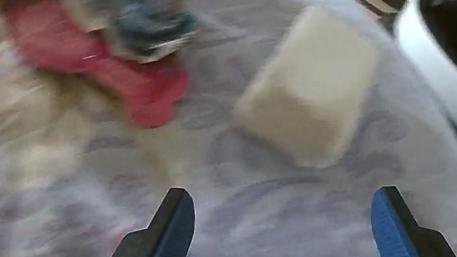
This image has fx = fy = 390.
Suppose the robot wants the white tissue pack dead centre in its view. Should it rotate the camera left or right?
Right.
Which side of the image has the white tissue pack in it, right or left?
Right.
